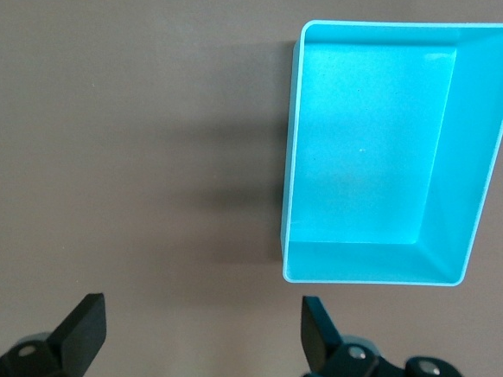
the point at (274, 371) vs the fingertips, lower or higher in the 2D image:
lower
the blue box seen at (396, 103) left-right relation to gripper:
right
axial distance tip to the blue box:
32.4cm
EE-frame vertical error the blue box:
up by 13.6cm
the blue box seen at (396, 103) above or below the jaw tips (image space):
above
